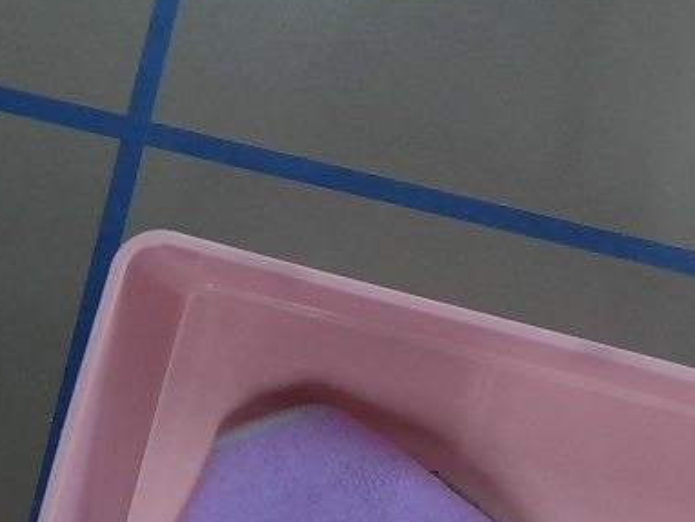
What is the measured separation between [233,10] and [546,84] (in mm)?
137

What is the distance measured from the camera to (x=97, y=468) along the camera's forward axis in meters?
0.27

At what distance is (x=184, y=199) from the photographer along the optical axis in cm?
35.4

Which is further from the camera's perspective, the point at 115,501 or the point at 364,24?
the point at 364,24

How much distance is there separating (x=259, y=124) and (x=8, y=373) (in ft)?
0.48

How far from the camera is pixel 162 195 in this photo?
35.4 centimetres

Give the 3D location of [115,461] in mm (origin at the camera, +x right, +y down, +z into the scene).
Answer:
(-84, 72, 297)

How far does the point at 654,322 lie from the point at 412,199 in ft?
0.38

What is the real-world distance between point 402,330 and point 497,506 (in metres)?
0.09

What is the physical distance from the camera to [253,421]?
13.57 inches

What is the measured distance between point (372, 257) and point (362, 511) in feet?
0.35

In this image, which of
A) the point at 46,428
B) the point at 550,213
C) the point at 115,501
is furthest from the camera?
the point at 550,213

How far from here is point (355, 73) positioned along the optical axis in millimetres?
364

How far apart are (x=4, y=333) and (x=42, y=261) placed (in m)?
0.03

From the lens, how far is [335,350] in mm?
350

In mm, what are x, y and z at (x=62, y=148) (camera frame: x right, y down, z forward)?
(-119, -47, 353)

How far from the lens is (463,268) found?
36.0cm

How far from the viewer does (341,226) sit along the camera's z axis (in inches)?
14.09

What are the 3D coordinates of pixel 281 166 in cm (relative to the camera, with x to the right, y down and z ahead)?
(-2.8, -4.0, 35.8)

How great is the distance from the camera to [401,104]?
36.4cm

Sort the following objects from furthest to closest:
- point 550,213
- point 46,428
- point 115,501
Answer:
point 550,213 > point 46,428 > point 115,501

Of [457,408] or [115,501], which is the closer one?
[115,501]
